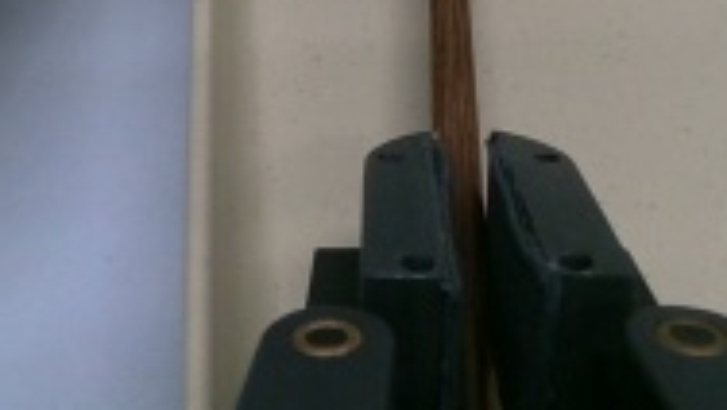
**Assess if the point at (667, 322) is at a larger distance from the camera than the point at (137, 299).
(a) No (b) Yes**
a

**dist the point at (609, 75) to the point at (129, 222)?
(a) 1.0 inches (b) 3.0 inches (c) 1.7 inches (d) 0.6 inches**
b

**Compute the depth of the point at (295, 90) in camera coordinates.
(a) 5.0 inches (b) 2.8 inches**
a

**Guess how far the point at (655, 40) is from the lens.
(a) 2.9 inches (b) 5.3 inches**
b

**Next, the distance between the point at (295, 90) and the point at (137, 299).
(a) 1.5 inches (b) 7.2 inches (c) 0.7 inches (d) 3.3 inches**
a

